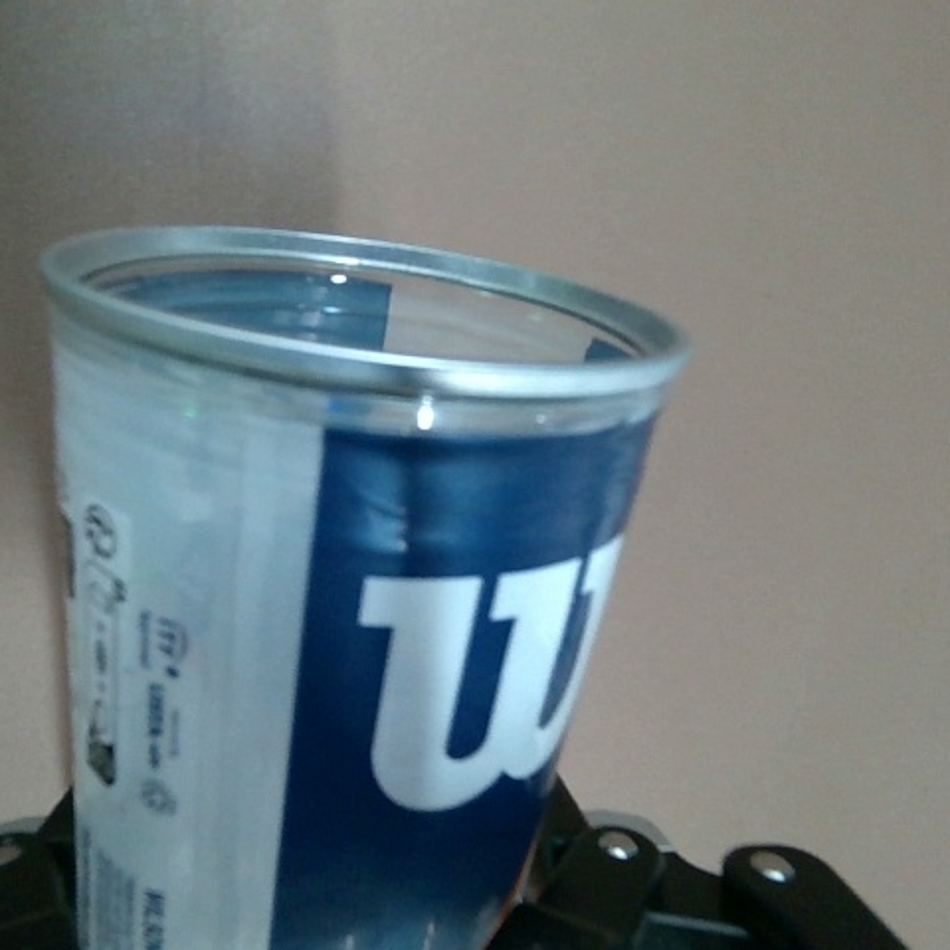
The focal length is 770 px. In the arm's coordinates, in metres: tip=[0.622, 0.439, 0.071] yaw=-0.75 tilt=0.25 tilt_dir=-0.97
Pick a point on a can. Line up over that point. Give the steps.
Can: at (331, 594)
Going straight down, the gripper lands at: (281, 643)
Error right in the picture ≈ -0.011 m (measured parallel to the ground, though from here the point appears right of the landing spot)
Error up in the picture ≈ 0.061 m
Picture right, in the arm's axes = (cos(yaw), sin(yaw)) = (cos(-0.75), sin(-0.75)) = (0.732, -0.682)
Picture up, in the arm's axes = (-sin(yaw), cos(yaw)) = (0.682, 0.732)
Move = error right × picture right + error up × picture up = -0.011 × (0.732, -0.682) + 0.061 × (0.682, 0.732) = (0.034, 0.052) m
New position = tip + move = (0.622, 0.439) + (0.034, 0.052) = (0.656, 0.491) m
Length of the move = √(0.034² + 0.052²) = 0.062 m
Lined up already (within 0.02 m)? 0.062 ≥ 0.02, so no
